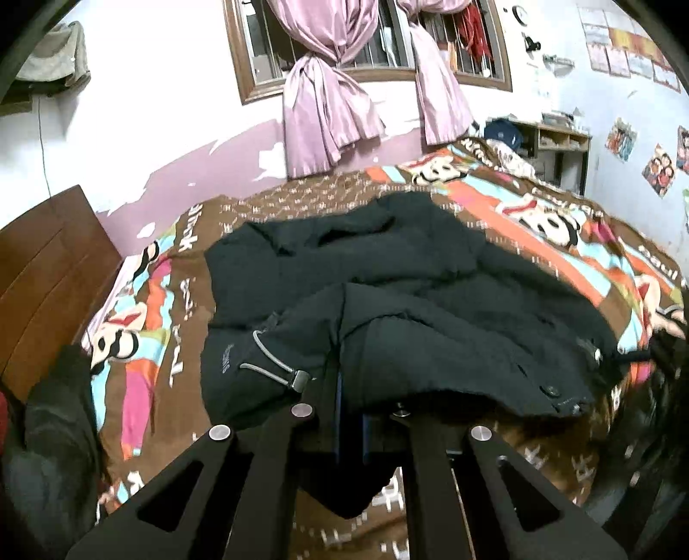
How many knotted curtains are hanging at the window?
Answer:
There are two knotted curtains.
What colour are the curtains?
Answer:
The curtains are pink.
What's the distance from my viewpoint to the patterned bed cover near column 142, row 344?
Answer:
0.446 meters
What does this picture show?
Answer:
A gripper is reaching toward a dark garment spread out on a bed with a colorful patterned cover, in a room with a curtained window and pictures on the wall.
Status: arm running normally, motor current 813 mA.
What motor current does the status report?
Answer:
813 mA
